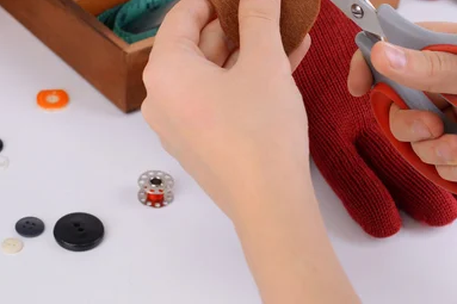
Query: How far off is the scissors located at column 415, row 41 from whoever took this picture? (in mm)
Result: Maybe 699 millimetres.
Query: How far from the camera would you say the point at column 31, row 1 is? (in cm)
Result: It's roughly 96.9 centimetres from the lens.
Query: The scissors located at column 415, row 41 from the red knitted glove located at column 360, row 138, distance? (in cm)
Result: Roughly 16.9 centimetres in a straight line.
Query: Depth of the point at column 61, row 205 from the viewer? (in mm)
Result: 831 millimetres.
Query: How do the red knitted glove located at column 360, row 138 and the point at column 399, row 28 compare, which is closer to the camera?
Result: Pretty sure it's the point at column 399, row 28.
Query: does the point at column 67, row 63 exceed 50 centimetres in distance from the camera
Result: Yes
